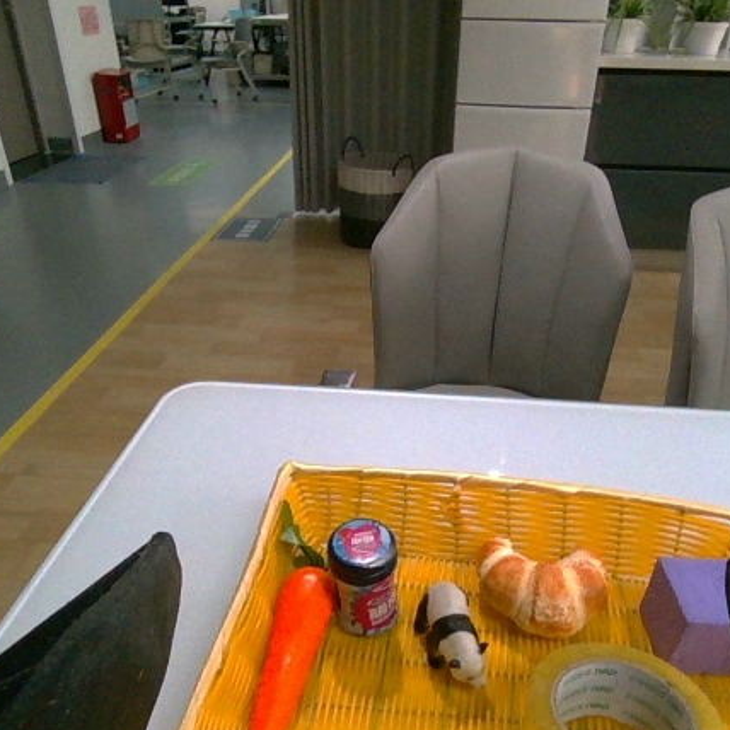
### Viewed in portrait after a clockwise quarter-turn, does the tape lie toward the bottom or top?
Bottom.

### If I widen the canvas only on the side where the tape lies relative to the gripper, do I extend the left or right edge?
Right.

